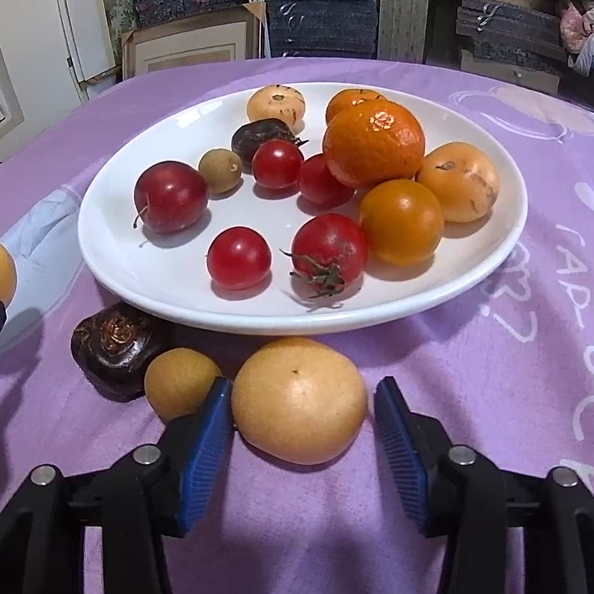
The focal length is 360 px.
<question>I need the width of the pale yellow round fruit at pixel (300,397). Answer in a sentence.</question>
<answer>The physical width of the pale yellow round fruit at pixel (300,397) comes out to 4.3 cm.</answer>
<question>If you measured from the camera, would the purple cloth or the pale yellow round fruit at pixel (300,397) be closer? Answer in a sentence.</question>
<answer>Of the pale yellow round fruit at pixel (300,397) and the purple cloth, the one nearer the lens is the pale yellow round fruit.</answer>
<question>If you measured from the camera, would the small yellow fruit at pixel (179,378) or the white plate be closer? Answer in a sentence.</question>
<answer>In the depth comparison of the small yellow fruit at pixel (179,378) and the white plate, the closer one is the small yellow fruit.</answer>
